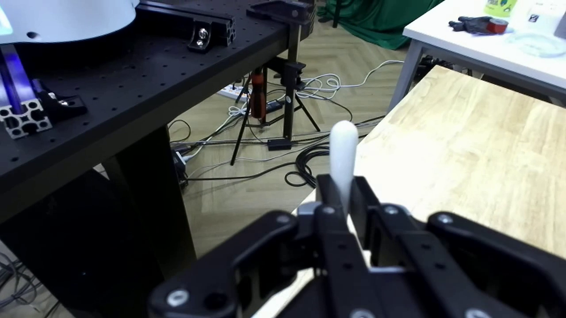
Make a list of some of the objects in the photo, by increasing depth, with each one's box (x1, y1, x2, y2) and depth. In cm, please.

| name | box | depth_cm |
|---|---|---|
| black tripod | [230, 25, 321, 165] | 53.3 |
| red tape roll | [486, 18, 509, 34] | 94.5 |
| black glove | [449, 16, 496, 35] | 95.8 |
| black cable | [0, 253, 42, 308] | 101.4 |
| black cable | [284, 142, 329, 188] | 150.0 |
| white power strip | [217, 84, 247, 103] | 187.8 |

